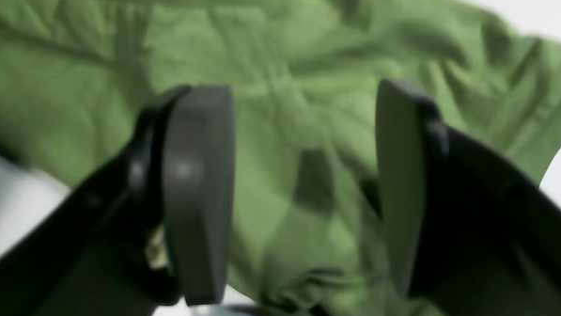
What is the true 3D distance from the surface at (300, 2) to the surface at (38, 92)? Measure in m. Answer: Approximately 0.156 m
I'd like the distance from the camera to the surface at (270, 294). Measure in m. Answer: Approximately 0.260 m
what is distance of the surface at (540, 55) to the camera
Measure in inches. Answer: Approximately 11.2 in
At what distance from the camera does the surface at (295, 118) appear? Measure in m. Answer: Approximately 0.281 m
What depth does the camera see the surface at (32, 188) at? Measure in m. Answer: Approximately 0.284 m
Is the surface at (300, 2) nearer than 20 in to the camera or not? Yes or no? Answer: Yes
